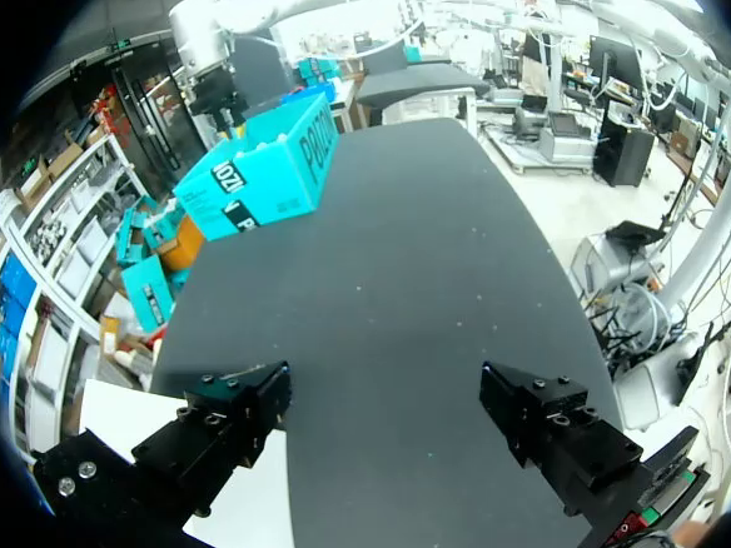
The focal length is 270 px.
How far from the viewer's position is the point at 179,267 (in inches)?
55.61

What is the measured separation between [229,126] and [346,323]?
1.695 feet

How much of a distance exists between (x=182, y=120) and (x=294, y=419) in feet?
12.703

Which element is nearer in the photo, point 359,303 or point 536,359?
point 536,359

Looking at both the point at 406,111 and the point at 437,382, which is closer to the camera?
the point at 437,382

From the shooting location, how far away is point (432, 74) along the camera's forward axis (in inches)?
51.30

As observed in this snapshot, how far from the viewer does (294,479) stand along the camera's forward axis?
0.212 m

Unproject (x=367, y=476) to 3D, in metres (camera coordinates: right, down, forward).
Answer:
(-0.002, 0.198, 0.204)

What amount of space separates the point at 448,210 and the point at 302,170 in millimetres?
265

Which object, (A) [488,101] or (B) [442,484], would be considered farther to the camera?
(A) [488,101]

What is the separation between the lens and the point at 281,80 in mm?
1239

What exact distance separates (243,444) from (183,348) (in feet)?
1.356

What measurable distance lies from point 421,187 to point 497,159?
5.654 ft

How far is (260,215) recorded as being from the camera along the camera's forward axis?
0.492 m

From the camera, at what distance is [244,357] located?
327 millimetres

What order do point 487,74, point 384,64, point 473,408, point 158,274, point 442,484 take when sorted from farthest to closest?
point 487,74 → point 384,64 → point 158,274 → point 473,408 → point 442,484

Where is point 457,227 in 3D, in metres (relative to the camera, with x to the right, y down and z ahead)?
(0.140, -0.072, 0.383)

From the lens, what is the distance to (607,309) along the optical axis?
0.670 metres

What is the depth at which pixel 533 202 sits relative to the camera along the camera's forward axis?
1.367 metres

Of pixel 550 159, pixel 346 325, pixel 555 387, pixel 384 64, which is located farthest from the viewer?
pixel 384 64

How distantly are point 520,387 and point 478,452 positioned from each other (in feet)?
0.618

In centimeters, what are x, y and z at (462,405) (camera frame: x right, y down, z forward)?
(9.5, 13.2, 22.8)

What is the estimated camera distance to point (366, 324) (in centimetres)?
31.7
